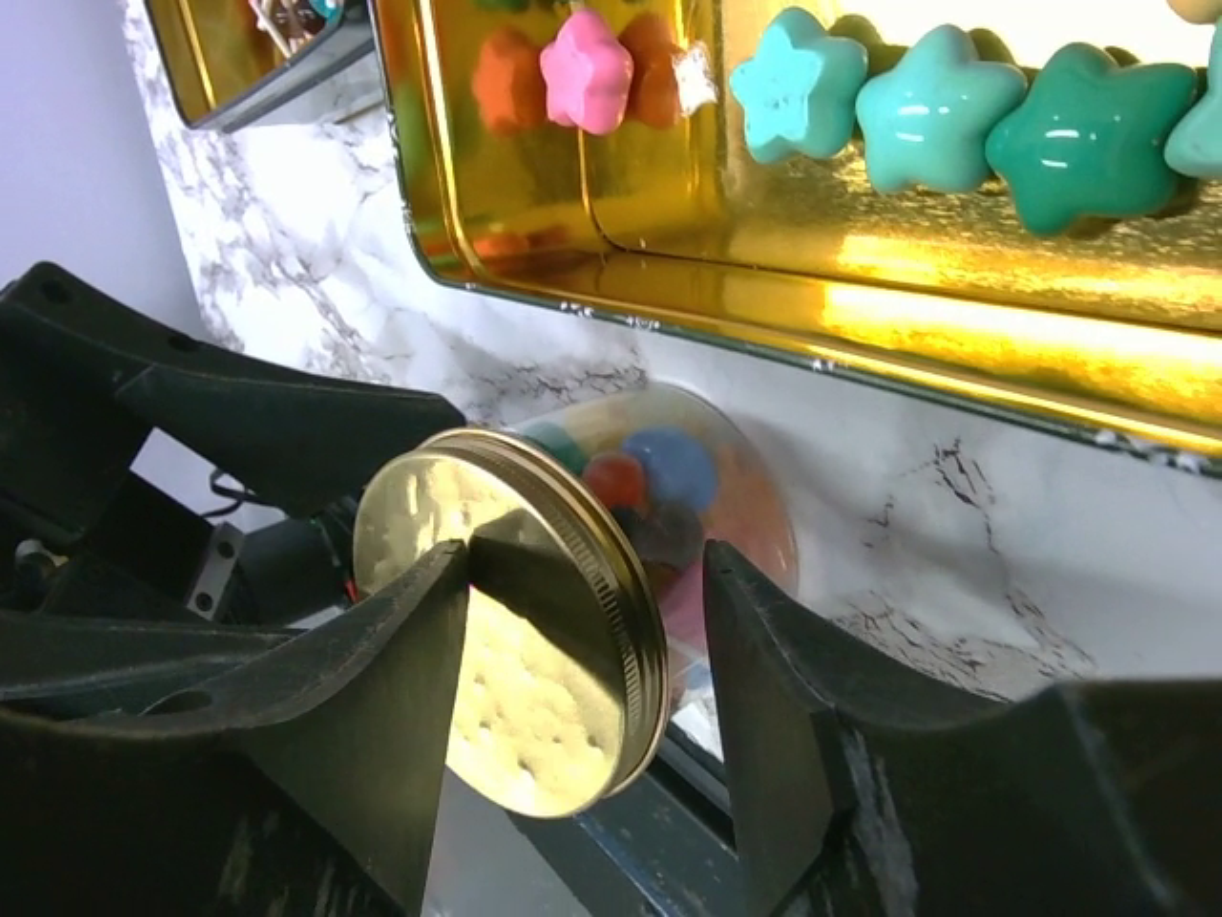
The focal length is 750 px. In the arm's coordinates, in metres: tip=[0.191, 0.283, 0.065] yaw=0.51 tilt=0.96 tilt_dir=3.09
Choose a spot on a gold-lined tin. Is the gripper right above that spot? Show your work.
Gold-lined tin: pixel (927, 291)
Where the gripper would land: (585, 561)
Offset right in the image ≈ 0.036 m
Offset up in the image ≈ 0.052 m
Image right, in the arm's axes = (cos(yaw), sin(yaw)) = (cos(0.51), sin(0.51)) = (0.873, 0.488)
Image up, in the arm's axes = (-sin(yaw), cos(yaw)) = (-0.488, 0.873)
Move = offset right × image right + offset up × image up = 0.036 × (0.873, 0.488) + 0.052 × (-0.488, 0.873) = (0.006, 0.063) m
Target = tip + move = (0.191, 0.283) + (0.006, 0.063) = (0.197, 0.346) m
Length of the move = √(0.006² + 0.063²) = 0.063 m
Lined up (within 0.02 m)? 0.063 ≥ 0.02, so no
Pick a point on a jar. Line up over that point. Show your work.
Jar: pixel (587, 507)
Where the gripper would land: (585, 561)
Offset right in the image ≈ 0.005 m
Offset up in the image ≈ 0.015 m
Image right, in the arm's axes = (cos(yaw), sin(yaw)) = (cos(0.51), sin(0.51)) = (0.873, 0.488)
Image up, in the arm's axes = (-sin(yaw), cos(yaw)) = (-0.488, 0.873)
Move = offset right × image right + offset up × image up = 0.005 × (0.873, 0.488) + 0.015 × (-0.488, 0.873) = (-0.003, 0.016) m
Target = tip + move = (0.191, 0.283) + (-0.003, 0.016) = (0.188, 0.299) m
Length of the move = √((-0.003)² + 0.016²) = 0.016 m
Lined up already (within 0.02 m)? 0.016 < 0.02, so yes
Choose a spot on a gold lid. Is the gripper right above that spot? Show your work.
Gold lid: pixel (558, 725)
Where the gripper would land: (585, 561)
Offset right in the image ≈ 0.007 m (measured parallel to the ground, though from here the point appears left of the landing spot)
Offset up in the image ≈ -0.028 m
Image right, in the arm's axes = (cos(yaw), sin(yaw)) = (cos(0.51), sin(0.51)) = (0.873, 0.488)
Image up, in the arm's axes = (-sin(yaw), cos(yaw)) = (-0.488, 0.873)
Move = offset right × image right + offset up × image up = 0.007 × (0.873, 0.488) + (-0.028) × (-0.488, 0.873) = (0.020, -0.021) m
Target = tip + move = (0.191, 0.283) + (0.020, -0.021) = (0.211, 0.262) m
Length of the move = √(0.020² + (-0.021)²) = 0.029 m
Lined up (within 0.02 m)? 0.029 ≥ 0.02, so no
